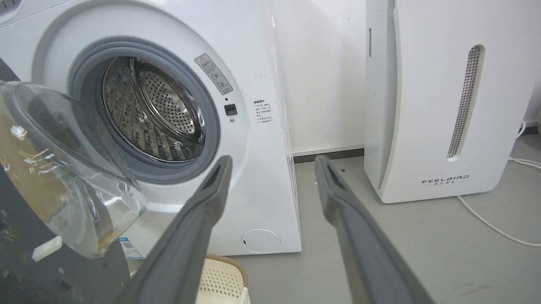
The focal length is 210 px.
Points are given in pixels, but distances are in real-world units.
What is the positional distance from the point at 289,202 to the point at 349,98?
596 mm

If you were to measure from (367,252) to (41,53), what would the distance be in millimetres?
599

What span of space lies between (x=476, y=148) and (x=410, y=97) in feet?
0.910

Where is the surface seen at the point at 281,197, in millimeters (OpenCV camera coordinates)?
(28, 117, 508)

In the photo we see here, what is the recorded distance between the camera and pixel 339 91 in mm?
886

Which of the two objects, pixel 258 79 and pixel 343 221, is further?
pixel 258 79

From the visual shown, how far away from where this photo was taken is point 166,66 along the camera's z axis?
0.387 metres

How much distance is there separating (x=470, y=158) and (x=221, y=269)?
0.768m

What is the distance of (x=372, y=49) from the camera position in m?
0.601

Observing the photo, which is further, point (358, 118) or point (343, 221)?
point (358, 118)

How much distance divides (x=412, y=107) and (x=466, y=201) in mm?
427

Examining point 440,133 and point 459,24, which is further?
point 440,133

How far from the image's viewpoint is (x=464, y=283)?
476mm

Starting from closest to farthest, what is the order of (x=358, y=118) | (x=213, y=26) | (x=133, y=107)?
(x=213, y=26), (x=133, y=107), (x=358, y=118)

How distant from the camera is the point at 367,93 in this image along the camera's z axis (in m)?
0.706

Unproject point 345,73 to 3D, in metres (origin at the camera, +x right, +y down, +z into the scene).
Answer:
(0.313, -0.315, 0.853)

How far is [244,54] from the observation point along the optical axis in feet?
1.161

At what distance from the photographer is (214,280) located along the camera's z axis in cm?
54.4

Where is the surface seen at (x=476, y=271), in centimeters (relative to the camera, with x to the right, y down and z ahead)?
(51.8, 30.7, 49.0)

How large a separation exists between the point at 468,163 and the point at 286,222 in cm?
57.3

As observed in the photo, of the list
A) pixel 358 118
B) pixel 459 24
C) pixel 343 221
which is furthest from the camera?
pixel 358 118

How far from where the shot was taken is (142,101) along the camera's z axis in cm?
78.7

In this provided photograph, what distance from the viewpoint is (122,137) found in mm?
569
